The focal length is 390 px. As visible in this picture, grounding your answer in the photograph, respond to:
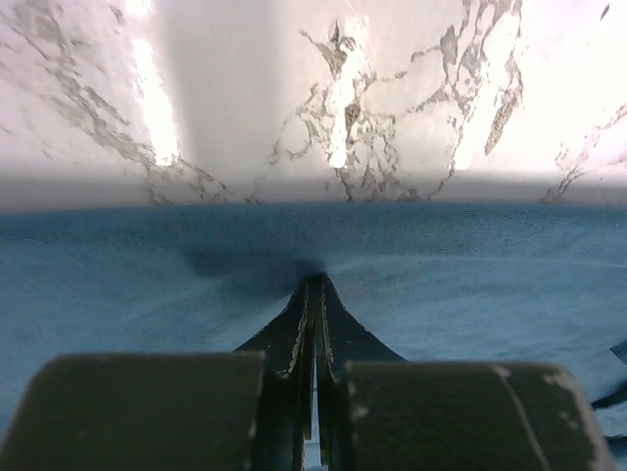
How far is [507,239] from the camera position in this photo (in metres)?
0.15

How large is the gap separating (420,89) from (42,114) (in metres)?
0.10

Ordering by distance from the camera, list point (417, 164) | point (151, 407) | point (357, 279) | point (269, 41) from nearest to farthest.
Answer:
point (151, 407) → point (269, 41) → point (417, 164) → point (357, 279)

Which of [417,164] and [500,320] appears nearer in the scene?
[417,164]

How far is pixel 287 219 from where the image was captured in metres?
0.12

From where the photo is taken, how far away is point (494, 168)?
131 millimetres

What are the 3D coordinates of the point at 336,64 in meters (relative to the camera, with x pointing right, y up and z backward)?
(0.004, 0.044, -0.097)

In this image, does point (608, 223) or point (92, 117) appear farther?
point (608, 223)

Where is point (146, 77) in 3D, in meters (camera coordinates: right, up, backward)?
(-0.041, 0.038, -0.090)

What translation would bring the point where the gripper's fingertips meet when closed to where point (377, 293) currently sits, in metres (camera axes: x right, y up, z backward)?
(0.026, -0.005, -0.013)

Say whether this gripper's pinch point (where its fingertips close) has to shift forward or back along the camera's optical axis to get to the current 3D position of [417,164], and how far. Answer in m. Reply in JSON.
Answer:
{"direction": "back", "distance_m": 0.026}

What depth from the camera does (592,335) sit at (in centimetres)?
22.0

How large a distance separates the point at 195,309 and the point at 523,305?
0.501 ft

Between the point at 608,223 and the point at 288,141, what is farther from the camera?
the point at 608,223

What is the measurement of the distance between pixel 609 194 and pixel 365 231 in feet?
0.33

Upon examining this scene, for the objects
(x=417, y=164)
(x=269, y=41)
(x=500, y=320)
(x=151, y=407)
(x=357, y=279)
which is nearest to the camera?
(x=151, y=407)

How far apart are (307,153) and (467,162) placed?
5.4 centimetres

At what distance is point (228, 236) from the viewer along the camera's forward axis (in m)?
0.12

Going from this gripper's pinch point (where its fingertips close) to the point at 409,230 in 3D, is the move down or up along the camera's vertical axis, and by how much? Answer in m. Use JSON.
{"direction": "up", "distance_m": 0.021}

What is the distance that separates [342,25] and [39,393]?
3.61 inches

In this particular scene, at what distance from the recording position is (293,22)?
8.9cm

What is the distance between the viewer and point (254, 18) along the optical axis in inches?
3.41

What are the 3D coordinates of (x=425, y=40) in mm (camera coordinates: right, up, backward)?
(27, 50, -97)

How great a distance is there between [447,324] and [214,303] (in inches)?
4.45

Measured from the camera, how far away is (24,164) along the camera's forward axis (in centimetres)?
9.9

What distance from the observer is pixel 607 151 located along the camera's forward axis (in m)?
0.14

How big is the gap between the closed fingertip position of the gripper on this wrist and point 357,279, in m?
0.02
